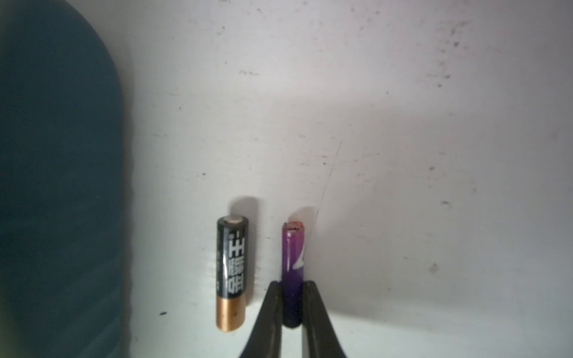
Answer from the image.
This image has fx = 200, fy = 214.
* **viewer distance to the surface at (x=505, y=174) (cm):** 8.2
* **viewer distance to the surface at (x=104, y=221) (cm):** 8.2
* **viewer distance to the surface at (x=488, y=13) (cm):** 7.6
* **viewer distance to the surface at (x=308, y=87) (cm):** 8.5
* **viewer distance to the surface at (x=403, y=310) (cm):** 9.5
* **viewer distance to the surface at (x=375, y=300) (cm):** 9.6
